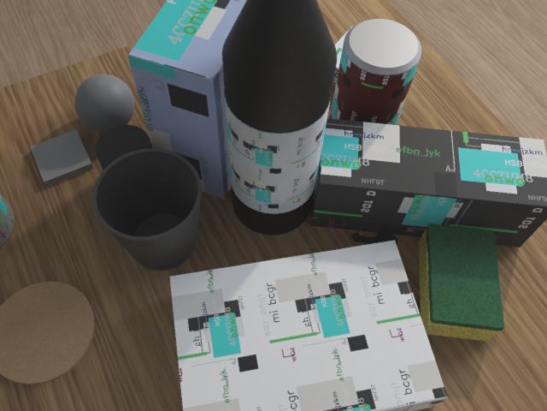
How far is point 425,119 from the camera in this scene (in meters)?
0.572

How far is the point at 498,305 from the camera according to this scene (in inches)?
17.02

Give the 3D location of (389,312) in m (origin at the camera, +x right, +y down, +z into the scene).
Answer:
(0.091, 0.084, 0.426)

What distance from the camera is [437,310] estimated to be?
0.429m

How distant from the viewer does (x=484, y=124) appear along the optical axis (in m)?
0.571

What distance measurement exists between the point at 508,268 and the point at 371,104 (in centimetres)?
19.3

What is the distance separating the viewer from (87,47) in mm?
1771

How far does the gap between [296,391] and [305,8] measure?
0.859 feet

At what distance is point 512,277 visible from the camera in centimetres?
48.3

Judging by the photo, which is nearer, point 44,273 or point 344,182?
point 344,182

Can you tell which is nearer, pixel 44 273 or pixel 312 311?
pixel 312 311

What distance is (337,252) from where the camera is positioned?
1.482 feet

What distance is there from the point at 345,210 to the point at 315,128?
4.43 inches

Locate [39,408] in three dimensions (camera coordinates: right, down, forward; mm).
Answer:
(-180, 155, 416)

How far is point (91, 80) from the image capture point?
1.679ft

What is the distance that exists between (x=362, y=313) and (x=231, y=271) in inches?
4.35

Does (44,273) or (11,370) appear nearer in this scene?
(11,370)

